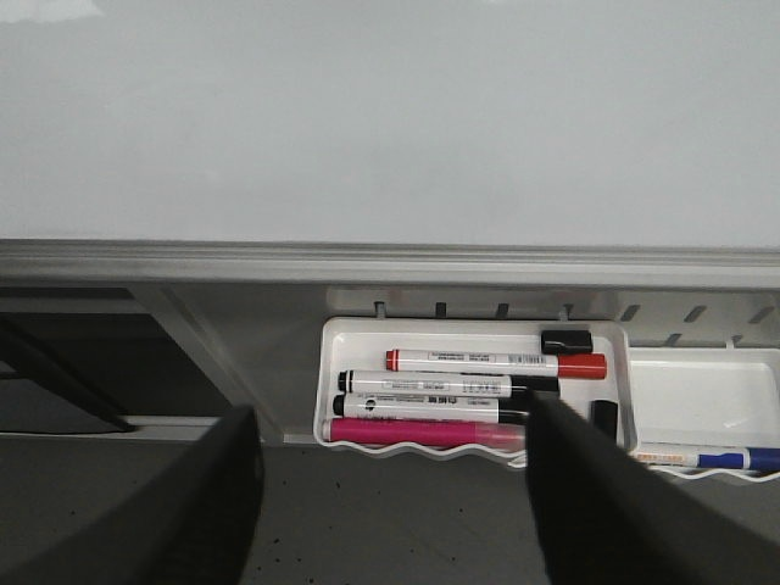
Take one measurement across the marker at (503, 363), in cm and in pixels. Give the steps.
Physical size ~ 14.2 cm
Edge pixels: (386, 361), (606, 366)
Apparent size = sqrt((606 - 386)**2 + (366 - 361)**2) = 220 px
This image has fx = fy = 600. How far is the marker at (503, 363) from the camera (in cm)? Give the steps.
Distance from the camera = focal length * physical size / apparent size = 600 * 14.2 / 220 = 38.7 cm
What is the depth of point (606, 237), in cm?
25.4
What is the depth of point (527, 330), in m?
0.40
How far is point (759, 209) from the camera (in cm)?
24.5
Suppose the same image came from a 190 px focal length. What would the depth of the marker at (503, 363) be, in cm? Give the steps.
Distance from the camera = focal length * physical size / apparent size = 190 * 14.2 / 220 = 12.3 cm
